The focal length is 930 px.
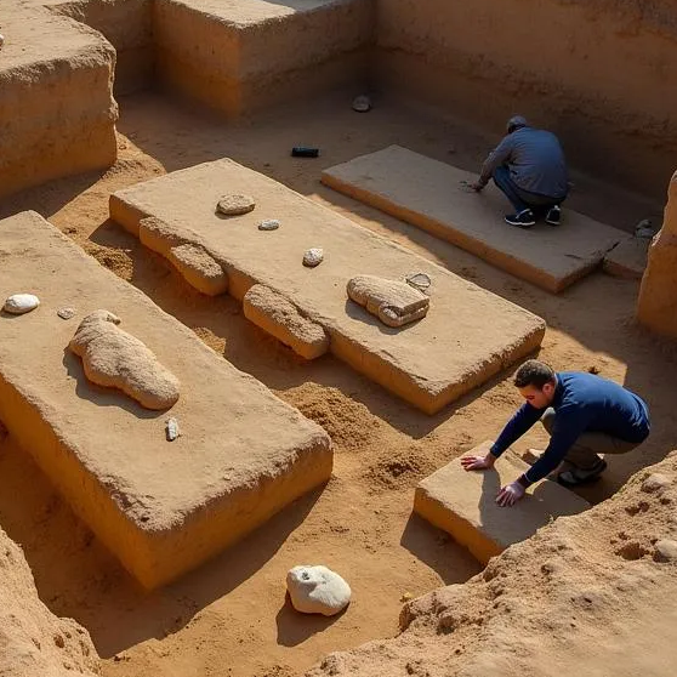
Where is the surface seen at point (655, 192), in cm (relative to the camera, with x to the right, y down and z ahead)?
(271, -126, 801)

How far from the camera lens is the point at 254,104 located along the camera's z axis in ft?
29.2

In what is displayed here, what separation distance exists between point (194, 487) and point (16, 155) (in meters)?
4.14

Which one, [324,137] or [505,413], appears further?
[324,137]

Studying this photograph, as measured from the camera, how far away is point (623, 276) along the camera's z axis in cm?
709

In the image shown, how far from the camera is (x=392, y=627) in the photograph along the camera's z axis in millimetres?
4565

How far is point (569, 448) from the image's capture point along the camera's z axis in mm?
4714

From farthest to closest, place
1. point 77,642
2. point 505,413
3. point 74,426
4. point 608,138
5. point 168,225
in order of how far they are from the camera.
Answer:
point 608,138
point 168,225
point 505,413
point 74,426
point 77,642

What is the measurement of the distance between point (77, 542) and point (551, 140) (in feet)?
15.5

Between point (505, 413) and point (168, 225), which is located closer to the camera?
point (505, 413)

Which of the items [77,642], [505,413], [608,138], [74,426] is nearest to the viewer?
[77,642]

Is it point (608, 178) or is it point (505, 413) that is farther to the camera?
point (608, 178)

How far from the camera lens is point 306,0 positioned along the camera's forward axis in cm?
908

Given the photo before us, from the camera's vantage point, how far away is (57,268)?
6.04 m

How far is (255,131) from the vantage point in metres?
8.88

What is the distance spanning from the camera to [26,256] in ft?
20.1

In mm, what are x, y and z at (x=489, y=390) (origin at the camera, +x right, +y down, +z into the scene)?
(940, 311, 5950)

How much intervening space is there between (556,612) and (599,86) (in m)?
5.90

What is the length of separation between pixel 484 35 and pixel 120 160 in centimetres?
365

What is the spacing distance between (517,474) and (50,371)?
2.62m

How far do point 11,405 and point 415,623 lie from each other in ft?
8.75

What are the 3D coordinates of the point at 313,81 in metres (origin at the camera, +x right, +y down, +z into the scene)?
(-0.25, -2.64, 9.30)

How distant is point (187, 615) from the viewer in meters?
4.54
